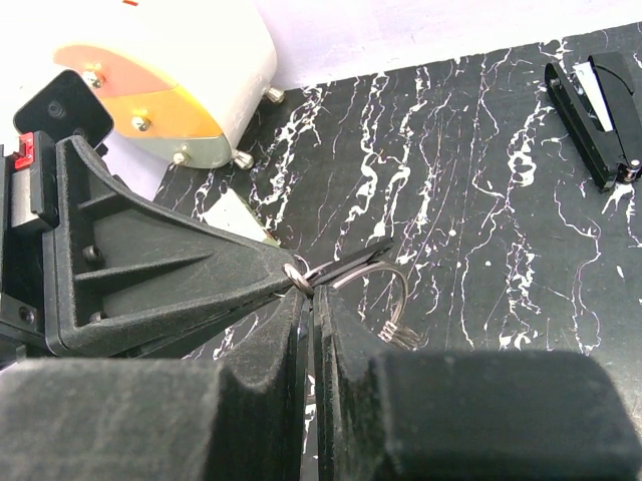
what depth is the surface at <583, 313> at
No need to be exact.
32 centimeters

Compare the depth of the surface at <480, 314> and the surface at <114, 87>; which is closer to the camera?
the surface at <480, 314>

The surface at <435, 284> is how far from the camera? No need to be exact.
39 centimeters

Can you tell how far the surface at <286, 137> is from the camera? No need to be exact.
59 centimeters

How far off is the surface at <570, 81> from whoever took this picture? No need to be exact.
39 centimeters

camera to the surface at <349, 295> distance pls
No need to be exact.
43 centimeters

